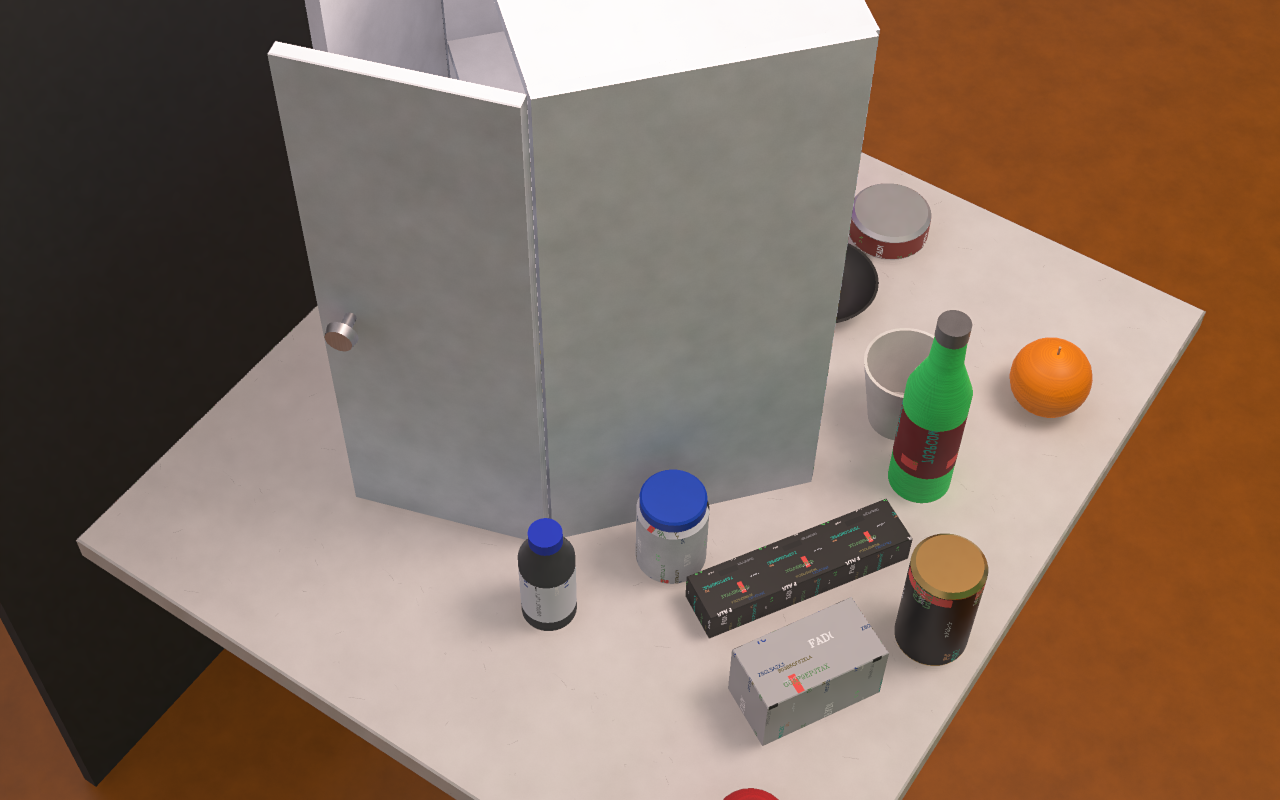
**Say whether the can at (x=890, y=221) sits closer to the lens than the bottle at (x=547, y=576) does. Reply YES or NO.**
NO.

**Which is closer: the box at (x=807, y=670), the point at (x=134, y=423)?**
The box at (x=807, y=670).

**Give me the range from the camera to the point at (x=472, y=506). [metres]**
1.68m.

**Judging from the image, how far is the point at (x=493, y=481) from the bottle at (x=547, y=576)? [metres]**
0.11m.

